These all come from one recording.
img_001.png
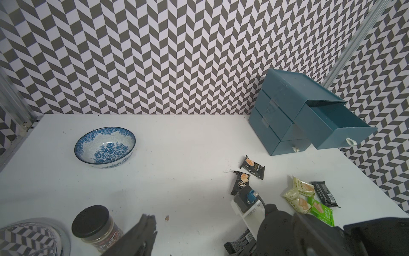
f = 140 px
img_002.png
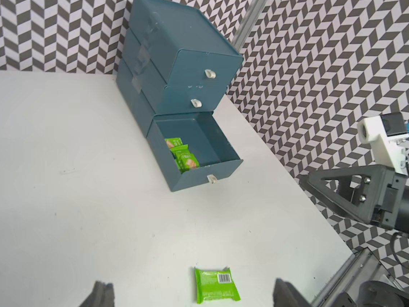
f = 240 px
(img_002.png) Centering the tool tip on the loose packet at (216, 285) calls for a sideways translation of 0.063 metres to the right.
